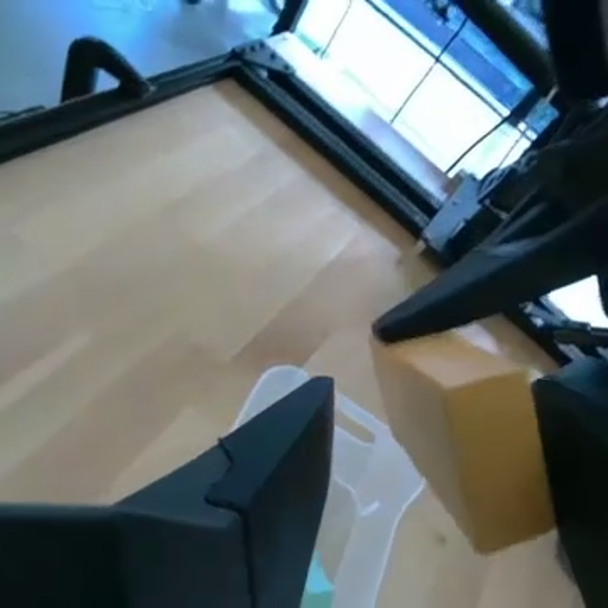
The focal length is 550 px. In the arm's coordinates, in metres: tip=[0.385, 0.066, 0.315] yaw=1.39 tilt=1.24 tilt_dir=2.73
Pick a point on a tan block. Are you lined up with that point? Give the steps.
Tan block: at (455, 389)
Going straight down, the gripper lands at: (430, 405)
Offset right in the image ~ -0.007 m (measured parallel to the ground, though from here the point appears right of the landing spot)
Offset up in the image ~ -0.008 m (measured parallel to the ground, though from here the point appears above the landing spot)
Image right, in the arm's axes = (cos(yaw), sin(yaw)) = (cos(1.39), sin(1.39)) = (0.180, 0.984)
Image up, in the arm's axes = (-sin(yaw), cos(yaw)) = (-0.984, 0.180)
Move = offset right * image right + offset up * image up = -0.007 * (0.180, 0.984) + (-0.008) * (-0.984, 0.180) = (0.007, -0.008) m
New position = tip + move = (0.385, 0.066) + (0.007, -0.008) = (0.392, 0.058) m
Distance to move = sqrt(0.007**2 + (-0.008)**2) = 0.011 m
Lined up (within 0.02 m)? 0.011 < 0.02, so yes
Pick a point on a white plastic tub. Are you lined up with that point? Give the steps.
White plastic tub: at (377, 483)
Going straight down, the gripper lands at: (430, 405)
Offset right in the image ~ 0.173 m (measured parallel to the ground, though from here the point appears left of the landing spot)
Offset up in the image ~ 0.171 m (measured parallel to the ground, though from here the point appears below the landing spot)
Image right, in the arm's axes = (cos(yaw), sin(yaw)) = (cos(1.39), sin(1.39)) = (0.180, 0.984)
Image up, in the arm's axes = (-sin(yaw), cos(yaw)) = (-0.984, 0.180)
Move = offset right * image right + offset up * image up = 0.173 * (0.180, 0.984) + 0.171 * (-0.984, 0.180) = (-0.137, 0.201) m
New position = tip + move = (0.385, 0.066) + (-0.137, 0.201) = (0.248, 0.267) m
Distance to move = sqrt((-0.137)**2 + 0.201**2) = 0.243 m
Lined up (within 0.02 m)? 0.243 >= 0.02, so no
